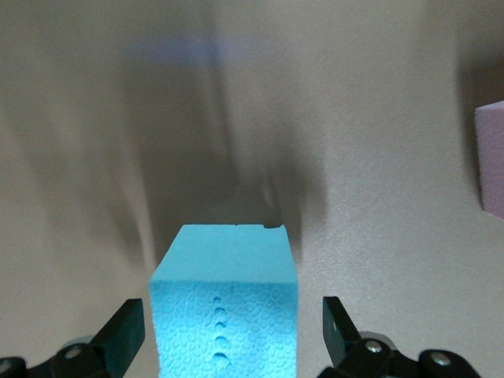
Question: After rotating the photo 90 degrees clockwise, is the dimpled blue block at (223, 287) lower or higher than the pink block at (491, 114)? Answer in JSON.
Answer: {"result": "higher"}

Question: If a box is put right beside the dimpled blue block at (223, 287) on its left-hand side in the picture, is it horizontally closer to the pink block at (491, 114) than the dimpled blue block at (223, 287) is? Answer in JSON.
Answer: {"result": "no"}

